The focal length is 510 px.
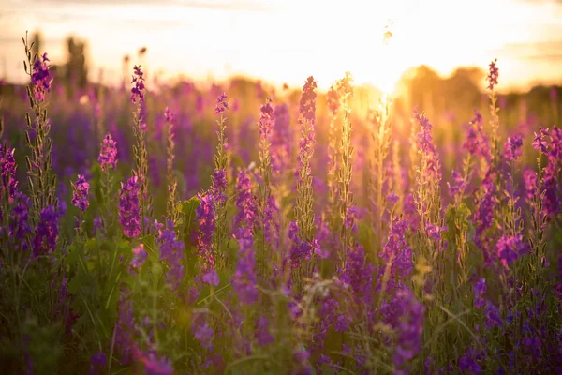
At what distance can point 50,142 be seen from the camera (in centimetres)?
306

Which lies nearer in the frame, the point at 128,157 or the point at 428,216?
the point at 428,216

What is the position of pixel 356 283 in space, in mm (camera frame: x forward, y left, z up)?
(3021, -448, -571)

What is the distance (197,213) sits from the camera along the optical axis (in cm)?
307

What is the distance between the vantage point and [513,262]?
9.15 ft

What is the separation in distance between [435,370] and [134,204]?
6.41 ft

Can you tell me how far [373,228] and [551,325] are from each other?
1454 millimetres

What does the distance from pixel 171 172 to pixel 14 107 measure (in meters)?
10.5

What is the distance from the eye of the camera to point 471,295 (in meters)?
3.18

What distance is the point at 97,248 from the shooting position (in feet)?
8.74

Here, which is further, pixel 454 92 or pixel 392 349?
pixel 454 92

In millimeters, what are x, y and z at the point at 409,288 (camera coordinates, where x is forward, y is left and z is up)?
(3041, -770, -602)

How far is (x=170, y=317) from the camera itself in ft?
8.57

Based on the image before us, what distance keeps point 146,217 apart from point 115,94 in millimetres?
11826

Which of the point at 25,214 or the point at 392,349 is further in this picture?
the point at 25,214

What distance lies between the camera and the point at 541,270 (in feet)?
9.50

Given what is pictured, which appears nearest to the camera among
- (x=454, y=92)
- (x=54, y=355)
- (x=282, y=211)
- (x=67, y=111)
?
(x=54, y=355)

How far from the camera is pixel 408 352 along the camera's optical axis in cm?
167

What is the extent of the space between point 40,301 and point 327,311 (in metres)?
1.66

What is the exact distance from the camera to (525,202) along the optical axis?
657cm

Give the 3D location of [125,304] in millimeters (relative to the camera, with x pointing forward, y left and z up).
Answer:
(2594, 796, -595)

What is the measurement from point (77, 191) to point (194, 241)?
2.54ft

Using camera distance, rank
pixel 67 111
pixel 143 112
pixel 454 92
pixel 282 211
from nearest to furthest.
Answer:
1. pixel 282 211
2. pixel 143 112
3. pixel 67 111
4. pixel 454 92
